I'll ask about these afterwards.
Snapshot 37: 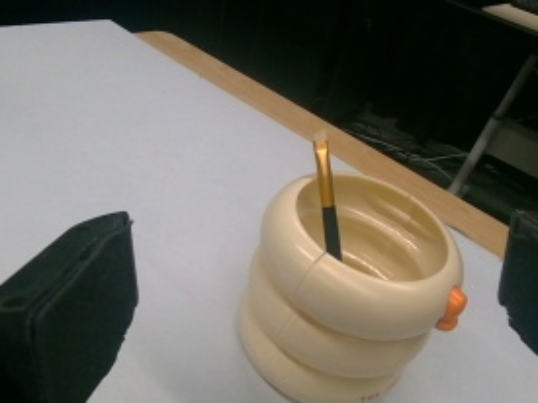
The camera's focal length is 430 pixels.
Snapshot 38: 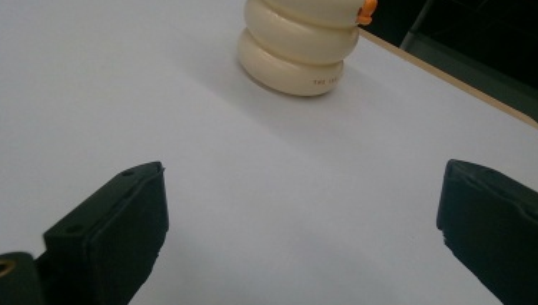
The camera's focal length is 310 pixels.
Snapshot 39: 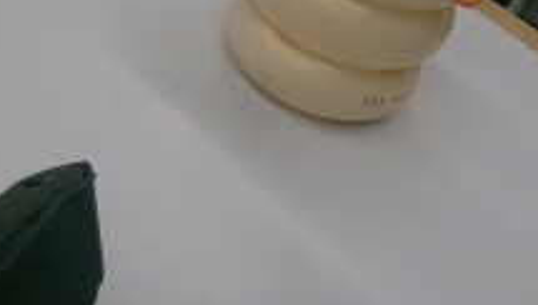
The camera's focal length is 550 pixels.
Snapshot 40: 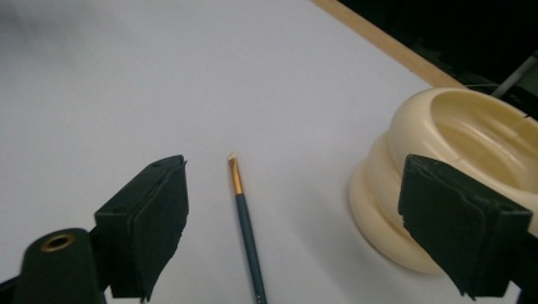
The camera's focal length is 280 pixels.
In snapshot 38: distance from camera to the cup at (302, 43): 9.5 inches
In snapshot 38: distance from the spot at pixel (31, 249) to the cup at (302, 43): 8.3 inches
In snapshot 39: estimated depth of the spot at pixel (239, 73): 10.6 inches
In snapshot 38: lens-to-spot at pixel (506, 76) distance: 58.5 inches
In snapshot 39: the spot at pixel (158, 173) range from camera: 8.3 inches
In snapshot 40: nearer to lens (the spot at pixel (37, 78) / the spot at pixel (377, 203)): The spot at pixel (377, 203)
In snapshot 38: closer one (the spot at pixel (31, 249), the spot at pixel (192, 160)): The spot at pixel (31, 249)
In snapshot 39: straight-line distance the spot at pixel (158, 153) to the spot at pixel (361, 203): 3.5 inches
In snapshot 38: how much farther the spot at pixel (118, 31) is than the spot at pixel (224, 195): 4.0 inches
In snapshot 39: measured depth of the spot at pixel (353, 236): 8.7 inches
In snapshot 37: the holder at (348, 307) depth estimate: 7.0 inches
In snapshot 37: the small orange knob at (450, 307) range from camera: 7.4 inches
